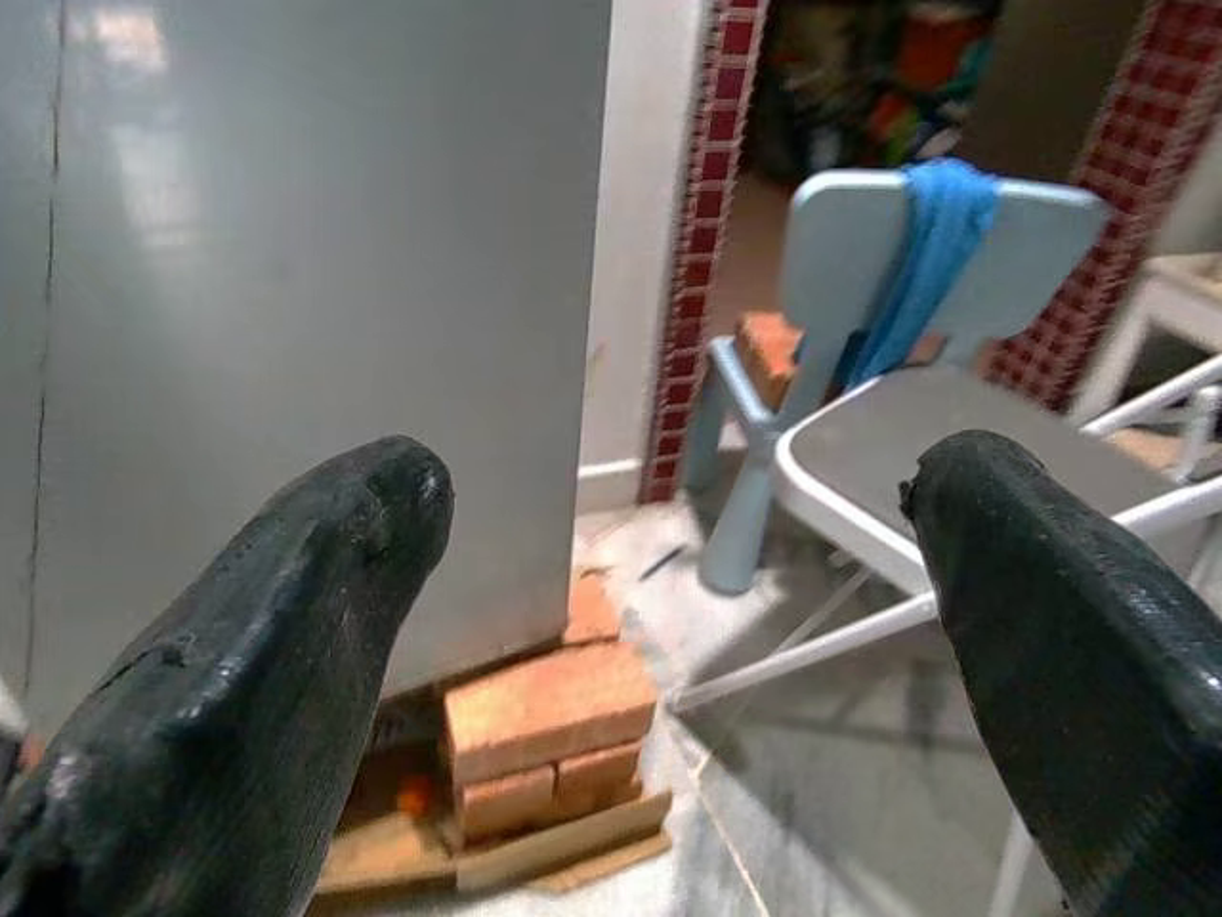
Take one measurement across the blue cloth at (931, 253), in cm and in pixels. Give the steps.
Physical size ≈ 24.0 cm
Opposite edges: (902, 362), (957, 161)
Size in the image = sqrt((957 - 902)^2 + (362 - 161)^2) = 208 px
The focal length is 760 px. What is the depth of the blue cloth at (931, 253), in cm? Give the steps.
Distance = focal length * physical size / size in the image = 760 * 24.0 / 208 = 87.7 cm
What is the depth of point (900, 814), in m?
0.921
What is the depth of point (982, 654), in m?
0.084
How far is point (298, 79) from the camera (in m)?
0.424
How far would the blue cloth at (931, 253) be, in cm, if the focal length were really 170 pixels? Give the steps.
Distance = focal length * physical size / size in the image = 170 * 24.0 / 208 = 19.6 cm
